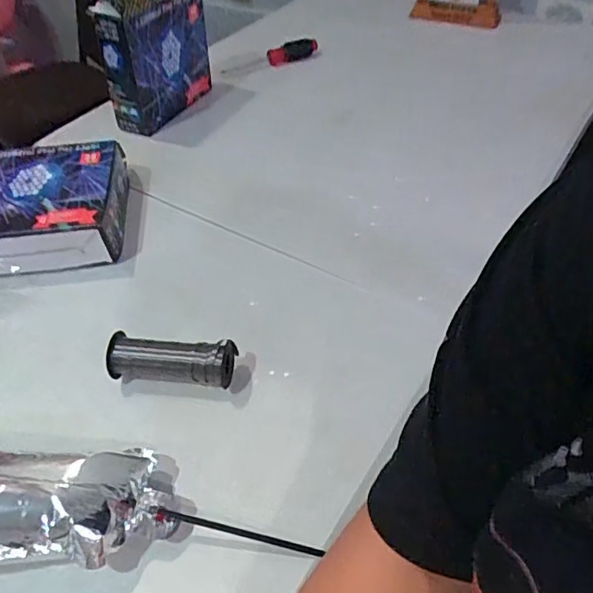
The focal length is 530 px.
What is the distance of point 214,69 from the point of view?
3.163 feet

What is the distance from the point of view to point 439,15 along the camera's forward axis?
1.098 meters

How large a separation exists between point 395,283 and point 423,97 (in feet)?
2.117

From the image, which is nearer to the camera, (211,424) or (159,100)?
(211,424)

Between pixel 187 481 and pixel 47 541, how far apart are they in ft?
0.399

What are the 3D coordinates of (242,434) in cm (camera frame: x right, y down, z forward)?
(-5.1, 13.2, 50.5)

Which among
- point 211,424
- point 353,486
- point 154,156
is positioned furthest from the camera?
point 154,156

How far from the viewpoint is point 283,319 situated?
1.961ft

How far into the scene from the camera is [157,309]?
0.609 meters

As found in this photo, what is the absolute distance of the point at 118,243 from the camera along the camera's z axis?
66.3cm

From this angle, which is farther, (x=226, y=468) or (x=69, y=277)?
(x=69, y=277)

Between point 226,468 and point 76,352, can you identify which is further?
point 76,352

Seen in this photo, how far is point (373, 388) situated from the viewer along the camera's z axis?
53.4cm

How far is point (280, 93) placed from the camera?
1046 millimetres

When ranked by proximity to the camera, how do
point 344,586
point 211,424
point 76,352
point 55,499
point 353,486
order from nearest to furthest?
point 344,586 < point 55,499 < point 353,486 < point 211,424 < point 76,352

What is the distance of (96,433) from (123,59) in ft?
1.853

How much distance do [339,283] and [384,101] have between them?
0.673 m

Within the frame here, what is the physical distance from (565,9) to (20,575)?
1.253 m

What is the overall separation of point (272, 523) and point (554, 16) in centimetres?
109.9

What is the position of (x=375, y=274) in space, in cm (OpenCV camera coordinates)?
(9.5, -2.5, 64.2)

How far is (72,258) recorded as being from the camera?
656mm

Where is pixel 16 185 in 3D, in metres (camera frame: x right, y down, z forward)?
(-0.357, -0.140, 0.683)

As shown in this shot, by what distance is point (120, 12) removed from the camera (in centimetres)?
75.9
